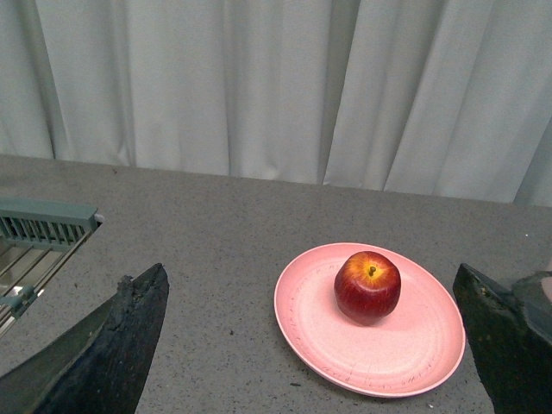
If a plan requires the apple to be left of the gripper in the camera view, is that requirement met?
No.
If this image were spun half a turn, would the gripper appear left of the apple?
No.
